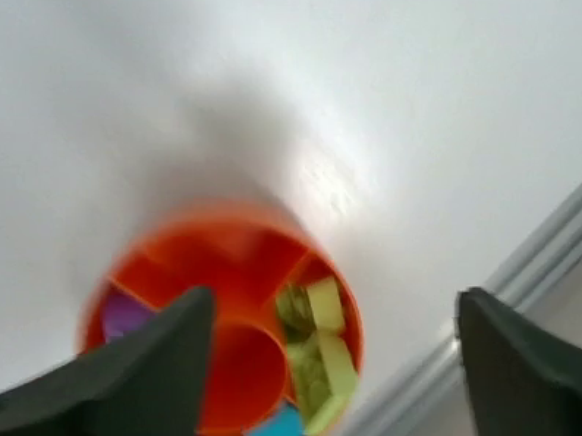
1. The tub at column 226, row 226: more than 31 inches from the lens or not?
No
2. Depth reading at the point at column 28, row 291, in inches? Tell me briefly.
Maybe 15.3 inches.
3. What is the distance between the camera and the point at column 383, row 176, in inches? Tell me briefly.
Close to 15.7 inches.
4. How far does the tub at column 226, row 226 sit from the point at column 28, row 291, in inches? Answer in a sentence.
The distance is about 5.3 inches.
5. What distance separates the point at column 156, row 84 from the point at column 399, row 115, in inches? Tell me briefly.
Best guess: 6.3 inches.
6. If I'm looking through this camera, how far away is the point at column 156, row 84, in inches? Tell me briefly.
Somewhere near 14.7 inches.
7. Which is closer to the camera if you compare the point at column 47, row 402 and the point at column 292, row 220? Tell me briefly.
the point at column 47, row 402
